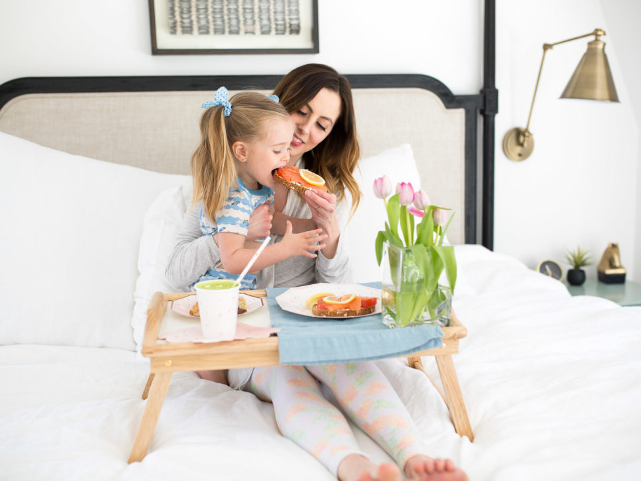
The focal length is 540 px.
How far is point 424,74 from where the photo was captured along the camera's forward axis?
223 centimetres

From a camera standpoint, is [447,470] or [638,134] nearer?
[447,470]

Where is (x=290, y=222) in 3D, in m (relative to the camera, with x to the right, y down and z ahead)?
(-0.07, -0.04, 1.30)

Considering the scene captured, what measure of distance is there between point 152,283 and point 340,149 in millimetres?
652

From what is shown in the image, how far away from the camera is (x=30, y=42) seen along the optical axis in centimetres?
198

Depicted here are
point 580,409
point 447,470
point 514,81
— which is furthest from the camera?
point 514,81

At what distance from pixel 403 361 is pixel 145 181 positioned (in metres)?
0.97

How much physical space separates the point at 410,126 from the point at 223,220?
3.96 feet

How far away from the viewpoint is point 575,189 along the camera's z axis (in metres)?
2.47

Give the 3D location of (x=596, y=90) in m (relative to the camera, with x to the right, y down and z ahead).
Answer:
(1.03, -0.56, 2.03)

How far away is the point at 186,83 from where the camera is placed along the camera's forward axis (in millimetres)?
2033

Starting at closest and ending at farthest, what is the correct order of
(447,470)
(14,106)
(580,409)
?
(447,470)
(580,409)
(14,106)

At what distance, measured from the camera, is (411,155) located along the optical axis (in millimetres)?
1962

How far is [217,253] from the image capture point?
1309 millimetres

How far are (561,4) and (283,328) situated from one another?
210 cm

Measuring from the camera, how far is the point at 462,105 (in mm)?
2250

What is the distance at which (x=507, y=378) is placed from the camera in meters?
1.12

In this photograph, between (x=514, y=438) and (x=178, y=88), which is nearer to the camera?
(x=514, y=438)

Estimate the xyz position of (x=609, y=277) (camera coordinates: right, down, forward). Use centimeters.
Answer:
(124, 16, 233)

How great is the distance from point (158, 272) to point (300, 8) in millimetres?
1215

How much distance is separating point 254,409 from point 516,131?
1.81 meters

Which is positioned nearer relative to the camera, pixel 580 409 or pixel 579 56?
pixel 580 409

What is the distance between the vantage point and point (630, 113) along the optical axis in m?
2.46
